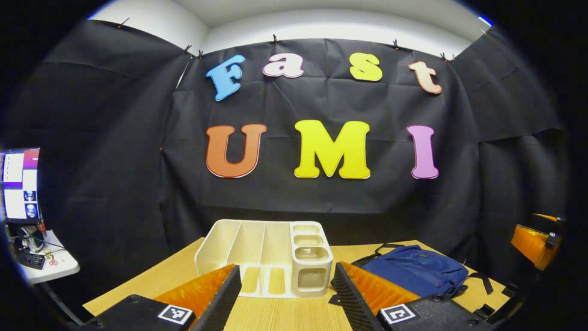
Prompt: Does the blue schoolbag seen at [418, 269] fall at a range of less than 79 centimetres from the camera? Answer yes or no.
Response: yes

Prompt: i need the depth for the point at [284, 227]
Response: 55.6 centimetres

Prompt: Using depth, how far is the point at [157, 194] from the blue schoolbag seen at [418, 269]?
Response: 111.1 centimetres

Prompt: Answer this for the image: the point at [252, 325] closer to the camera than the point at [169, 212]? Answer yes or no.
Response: yes

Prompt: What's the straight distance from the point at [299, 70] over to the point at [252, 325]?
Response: 114.3 centimetres

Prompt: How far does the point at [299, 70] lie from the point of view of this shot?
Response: 89.3 centimetres

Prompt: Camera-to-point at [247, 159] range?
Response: 82.9 centimetres

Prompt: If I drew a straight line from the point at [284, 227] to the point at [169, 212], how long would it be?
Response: 63.6 centimetres

